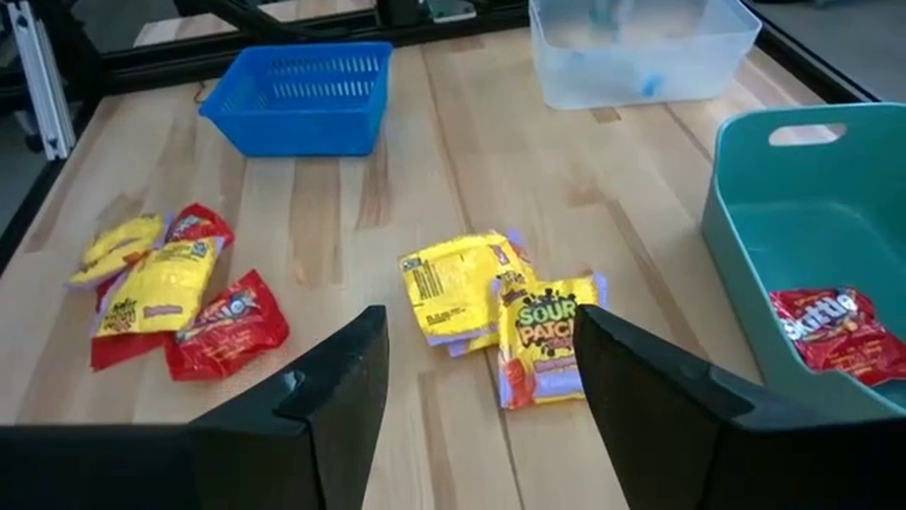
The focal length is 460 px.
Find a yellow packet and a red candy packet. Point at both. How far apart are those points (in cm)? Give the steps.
Yellow packet: at (535, 303), depth ≈ 28.3 cm
Red candy packet: at (241, 327), depth ≈ 29.9 cm
Gap across the image ≈ 18.9 cm
Depth gap = 29.9 - 28.3 = 1.6 cm
Distance = sqrt(gap across the image^2 + depth gap^2) = sqrt(18.9^2 + 1.6^2) = 19.0 cm
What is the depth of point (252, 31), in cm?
50.3
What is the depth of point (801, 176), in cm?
32.2
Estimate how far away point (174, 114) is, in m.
0.496
